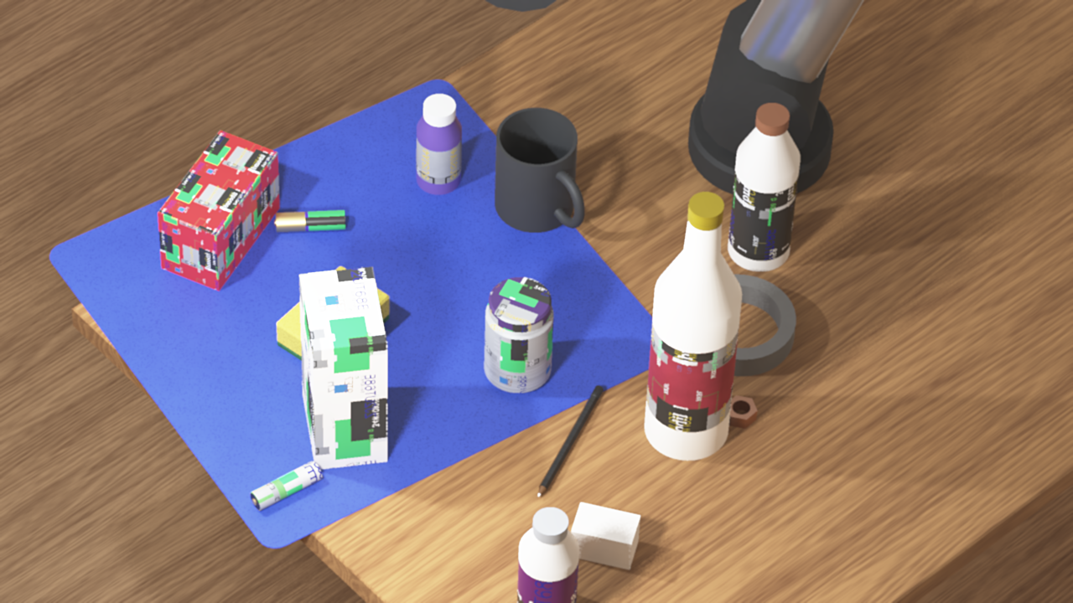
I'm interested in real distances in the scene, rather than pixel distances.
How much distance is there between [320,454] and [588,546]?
257 mm

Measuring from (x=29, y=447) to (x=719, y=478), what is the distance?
45.97 inches

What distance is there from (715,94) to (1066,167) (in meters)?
0.370

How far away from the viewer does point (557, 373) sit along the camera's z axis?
3621 millimetres

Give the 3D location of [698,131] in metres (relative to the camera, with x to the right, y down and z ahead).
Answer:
(0.155, -0.162, 3.778)

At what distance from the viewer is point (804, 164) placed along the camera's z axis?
375.4cm

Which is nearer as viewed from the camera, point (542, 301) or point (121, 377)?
point (542, 301)

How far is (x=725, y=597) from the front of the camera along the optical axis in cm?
346.1

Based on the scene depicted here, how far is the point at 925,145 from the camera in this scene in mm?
3823

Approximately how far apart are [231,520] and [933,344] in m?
1.041

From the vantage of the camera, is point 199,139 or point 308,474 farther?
point 199,139

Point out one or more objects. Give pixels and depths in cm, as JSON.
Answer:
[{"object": "box", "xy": [344, 367], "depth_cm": 343.7}, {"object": "bottle", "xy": [764, 193], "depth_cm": 362.8}]

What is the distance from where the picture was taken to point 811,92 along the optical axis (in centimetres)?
369.4

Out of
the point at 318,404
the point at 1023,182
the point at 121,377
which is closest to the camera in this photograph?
the point at 318,404

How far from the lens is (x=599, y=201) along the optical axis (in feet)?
12.346

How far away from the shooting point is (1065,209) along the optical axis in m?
3.773

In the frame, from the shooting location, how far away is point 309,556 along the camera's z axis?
436.6 cm

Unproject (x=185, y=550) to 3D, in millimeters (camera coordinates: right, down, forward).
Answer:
(-387, 275, 4367)
